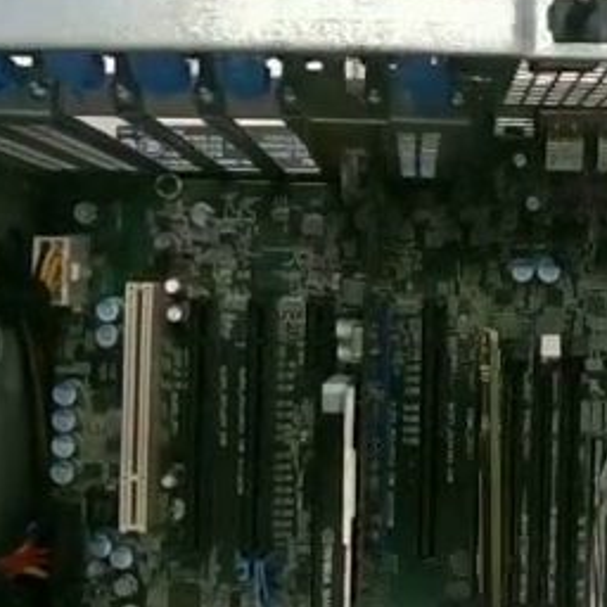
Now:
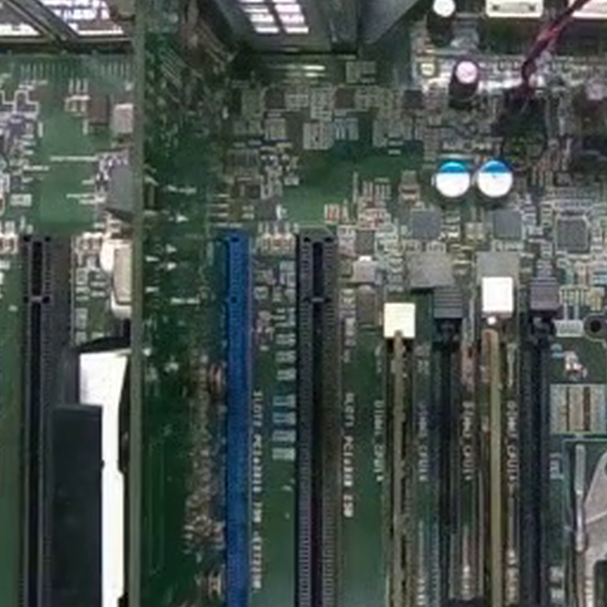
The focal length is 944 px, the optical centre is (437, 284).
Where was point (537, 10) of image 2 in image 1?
[578, 166]
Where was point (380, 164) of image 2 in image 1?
[474, 257]
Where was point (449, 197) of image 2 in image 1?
[519, 281]
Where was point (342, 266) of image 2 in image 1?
[449, 322]
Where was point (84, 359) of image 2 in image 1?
[325, 385]
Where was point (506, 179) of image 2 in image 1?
[556, 270]
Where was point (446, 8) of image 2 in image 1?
[521, 161]
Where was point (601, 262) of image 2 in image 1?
out of view
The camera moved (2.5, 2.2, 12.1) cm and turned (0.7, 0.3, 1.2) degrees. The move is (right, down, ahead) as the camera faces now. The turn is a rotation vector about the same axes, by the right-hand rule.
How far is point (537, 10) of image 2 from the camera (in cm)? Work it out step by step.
Same point in image 1: (578, 166)
Lens distortion: small
Corrected for the turn = (578, 166) rotated by (-0.7, -0.3, -1.2) degrees = (570, 175)
Disparity in y = 175 - 10 = 165 px
Pixels from centre = 175 - 284 = -109 px
Depth = (focal length * move down - pixels from centre * move ahead) / disparity = (944 * 2.2 - (-109) * 12.1) / 165 = (2076.8 - (-1318.9)) / 165 = 3395.7 / 165 = 20.6 cm
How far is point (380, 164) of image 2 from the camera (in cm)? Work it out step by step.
Same point in image 1: (474, 257)
Lens distortion: small
Corrected for the turn = (474, 257) rotated by (-0.7, -0.3, -1.2) degrees = (469, 268)
Disparity in y = 268 - 164 = 104 px
Pixels from centre = 268 - 284 = -16 px
Depth = (focal length * move down - pixels from centre * move ahead) / disparity = (944 * 2.2 - (-16) * 12.1) / 104 = (2076.8 - (-193.6)) / 104 = 2270.4 / 104 = 21.8 cm
